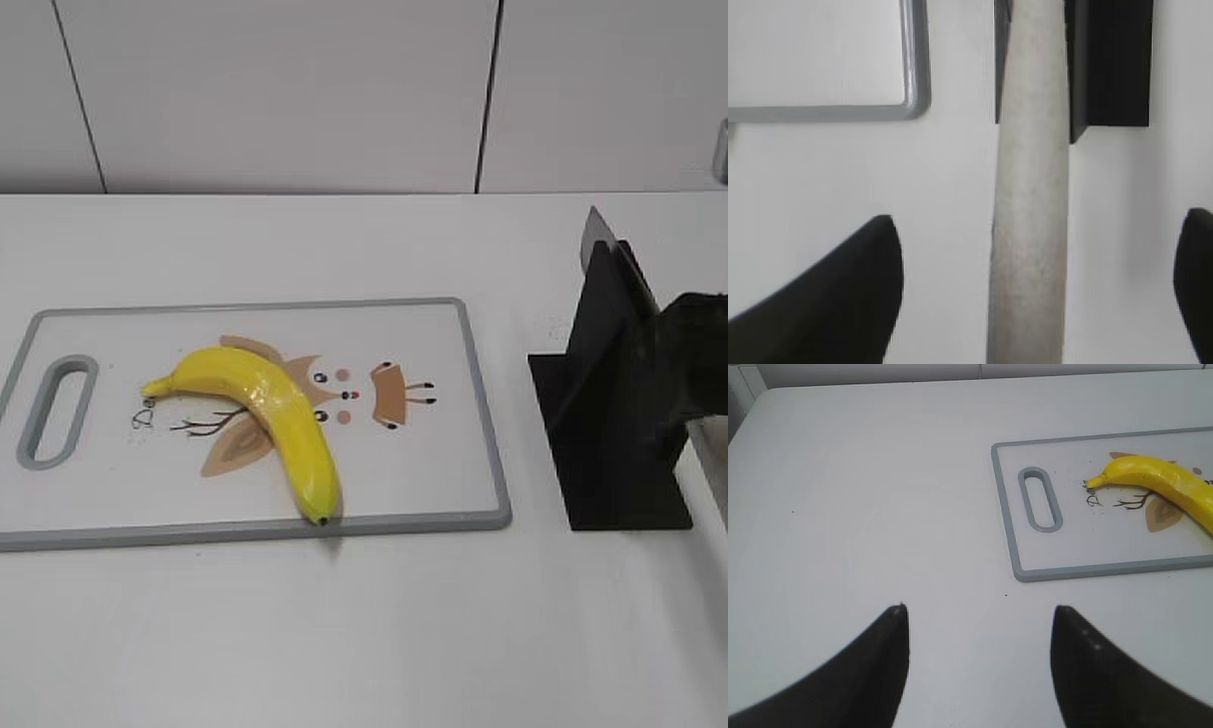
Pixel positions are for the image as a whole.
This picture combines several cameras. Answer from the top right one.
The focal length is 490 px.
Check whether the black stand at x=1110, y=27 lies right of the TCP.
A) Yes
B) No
A
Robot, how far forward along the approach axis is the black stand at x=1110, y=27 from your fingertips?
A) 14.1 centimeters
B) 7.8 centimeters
A
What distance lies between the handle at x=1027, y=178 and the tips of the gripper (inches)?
0.9 inches
